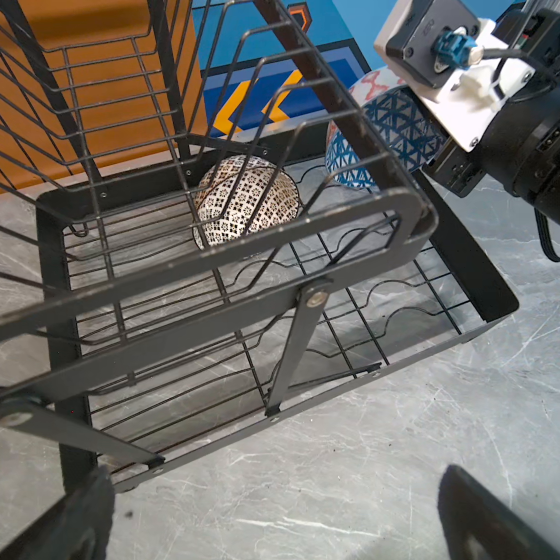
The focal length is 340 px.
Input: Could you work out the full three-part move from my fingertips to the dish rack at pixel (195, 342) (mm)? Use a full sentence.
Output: In the tool frame, the dish rack is offset from the fingertips by 27 millimetres to the left, 23 millimetres up and 33 millimetres forward.
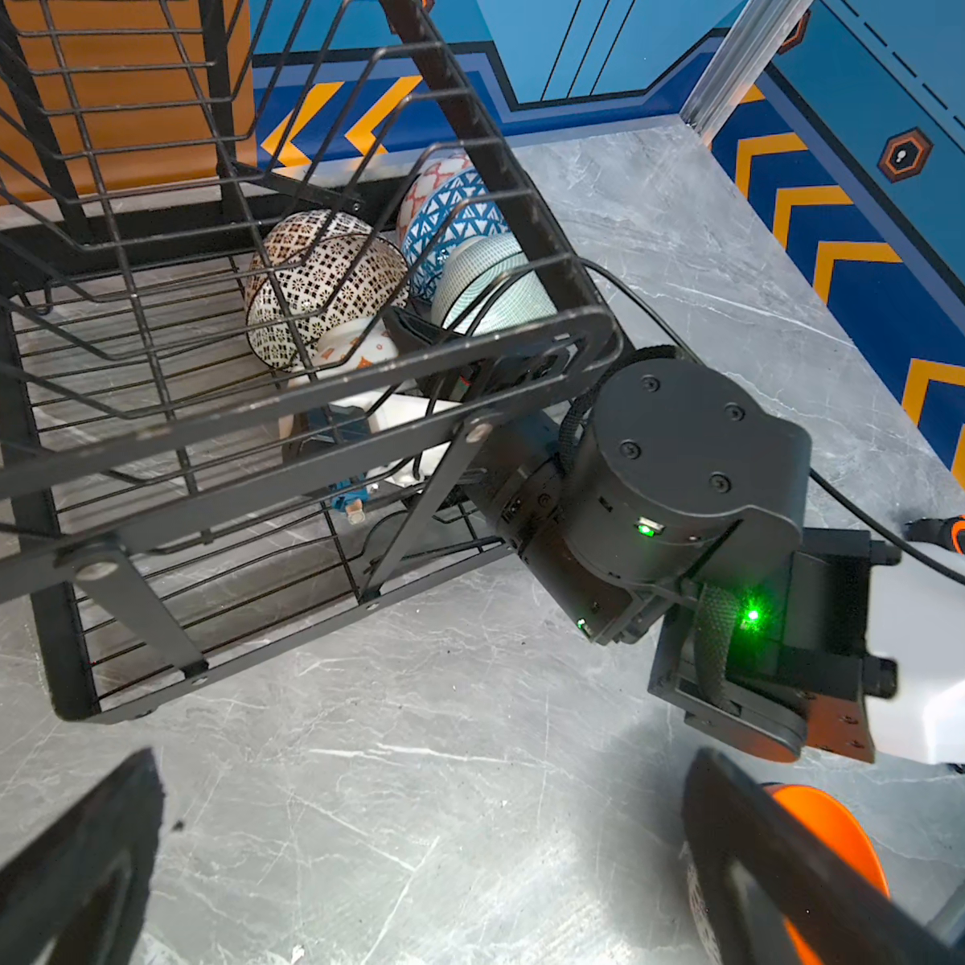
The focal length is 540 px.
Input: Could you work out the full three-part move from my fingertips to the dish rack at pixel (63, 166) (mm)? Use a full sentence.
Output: In the tool frame, the dish rack is offset from the fingertips by 203 millimetres to the left, 96 millimetres up and 289 millimetres forward.
